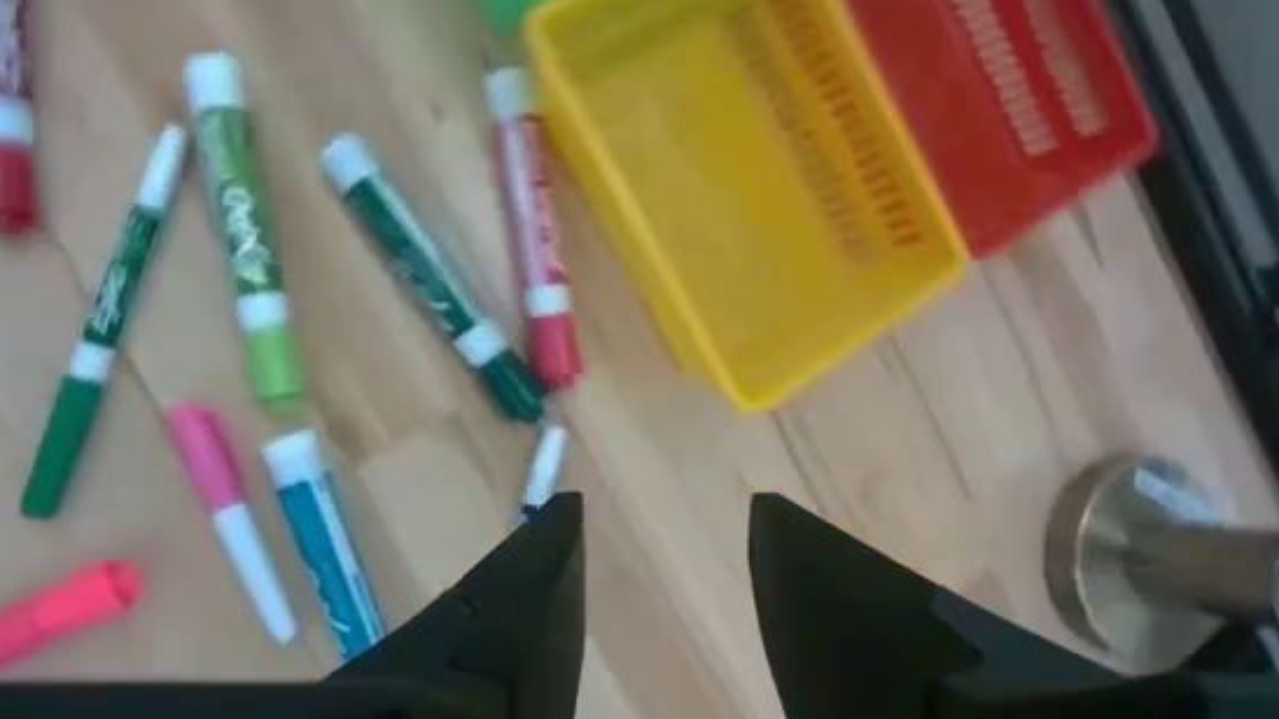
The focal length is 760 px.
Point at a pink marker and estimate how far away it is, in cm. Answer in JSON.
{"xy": [201, 440], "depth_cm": 25.0}
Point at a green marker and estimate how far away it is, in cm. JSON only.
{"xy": [82, 391], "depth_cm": 24.1}
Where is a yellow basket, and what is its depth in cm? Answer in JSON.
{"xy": [736, 141], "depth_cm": 31.4}
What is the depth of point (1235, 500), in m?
0.38
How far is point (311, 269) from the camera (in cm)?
27.0
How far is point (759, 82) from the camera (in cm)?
29.6
